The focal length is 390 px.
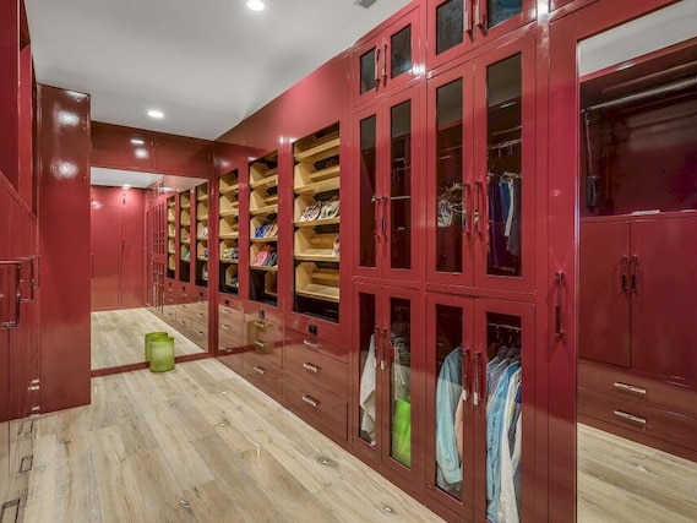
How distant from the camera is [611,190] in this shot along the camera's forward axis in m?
1.64

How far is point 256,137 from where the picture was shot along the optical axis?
11.6ft

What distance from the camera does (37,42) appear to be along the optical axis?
2.51 meters

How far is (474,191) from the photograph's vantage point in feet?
5.41

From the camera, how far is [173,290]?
16.8 ft

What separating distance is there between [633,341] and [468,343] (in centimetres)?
73

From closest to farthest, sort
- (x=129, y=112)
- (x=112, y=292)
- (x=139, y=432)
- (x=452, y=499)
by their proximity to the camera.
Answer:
(x=452, y=499) → (x=139, y=432) → (x=129, y=112) → (x=112, y=292)

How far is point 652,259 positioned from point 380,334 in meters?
1.30

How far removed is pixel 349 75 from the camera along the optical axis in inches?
94.1

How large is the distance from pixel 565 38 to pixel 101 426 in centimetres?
355

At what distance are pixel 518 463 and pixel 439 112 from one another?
1563mm

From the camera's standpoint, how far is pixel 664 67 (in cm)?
147

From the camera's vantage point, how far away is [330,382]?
257 cm

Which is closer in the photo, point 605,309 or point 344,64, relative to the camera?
point 605,309

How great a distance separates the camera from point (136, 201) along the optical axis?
563 cm

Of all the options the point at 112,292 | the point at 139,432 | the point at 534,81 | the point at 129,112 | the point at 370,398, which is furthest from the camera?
the point at 112,292

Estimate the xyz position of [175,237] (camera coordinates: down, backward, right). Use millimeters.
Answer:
(-321, -5108, -2271)

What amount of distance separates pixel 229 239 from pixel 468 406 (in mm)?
3301

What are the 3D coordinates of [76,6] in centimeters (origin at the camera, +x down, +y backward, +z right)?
(-141, -216, -151)

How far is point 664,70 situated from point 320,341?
2237mm

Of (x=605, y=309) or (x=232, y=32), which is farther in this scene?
(x=232, y=32)

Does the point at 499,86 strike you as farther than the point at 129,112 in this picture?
No

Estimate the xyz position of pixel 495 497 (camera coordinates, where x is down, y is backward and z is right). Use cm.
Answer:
(99, -162, 62)
